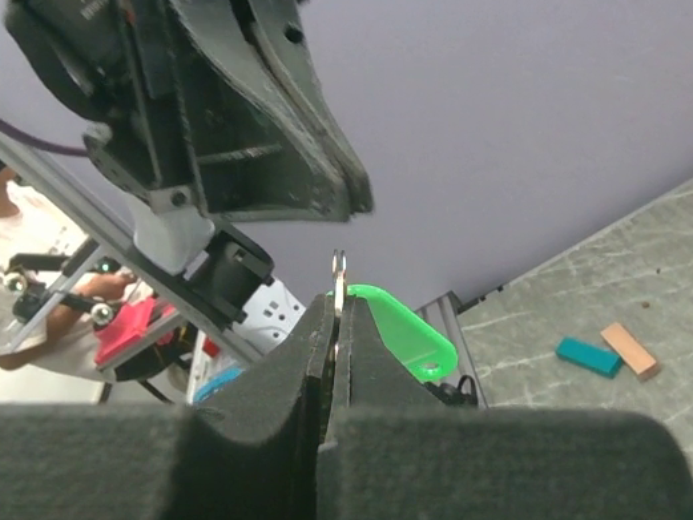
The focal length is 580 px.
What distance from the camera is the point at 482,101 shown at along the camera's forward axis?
72.1 centimetres

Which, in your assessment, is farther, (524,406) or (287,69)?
(524,406)

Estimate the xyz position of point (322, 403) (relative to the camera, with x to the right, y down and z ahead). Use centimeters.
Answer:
(-0.3, 2.1, 8.4)

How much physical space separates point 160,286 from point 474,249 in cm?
45.9

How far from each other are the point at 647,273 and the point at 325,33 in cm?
49.1

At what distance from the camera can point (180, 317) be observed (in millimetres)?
1408

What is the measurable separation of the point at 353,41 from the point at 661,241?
46.4cm

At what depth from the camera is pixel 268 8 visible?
0.692 ft

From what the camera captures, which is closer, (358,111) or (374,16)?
(374,16)

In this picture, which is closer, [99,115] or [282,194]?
[282,194]

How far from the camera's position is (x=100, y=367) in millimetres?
1473

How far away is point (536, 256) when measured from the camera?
0.857m

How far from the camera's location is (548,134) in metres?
0.751

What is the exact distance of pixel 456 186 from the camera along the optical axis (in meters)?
0.787

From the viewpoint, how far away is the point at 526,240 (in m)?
0.842

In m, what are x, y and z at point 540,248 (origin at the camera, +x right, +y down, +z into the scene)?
(0.290, -0.018, 0.851)

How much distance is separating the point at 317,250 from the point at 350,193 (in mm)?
664
